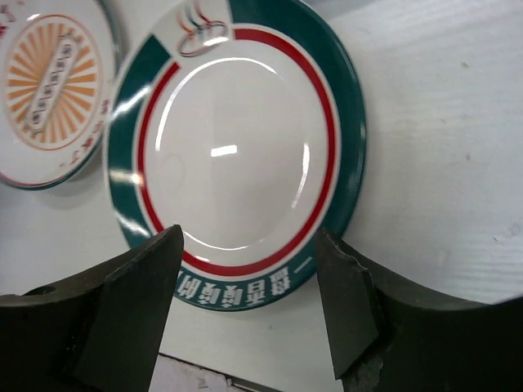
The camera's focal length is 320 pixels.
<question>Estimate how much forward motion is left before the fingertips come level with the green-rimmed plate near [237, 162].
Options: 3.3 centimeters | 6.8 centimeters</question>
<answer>6.8 centimeters</answer>
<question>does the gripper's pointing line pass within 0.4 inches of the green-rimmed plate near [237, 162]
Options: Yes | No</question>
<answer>No</answer>
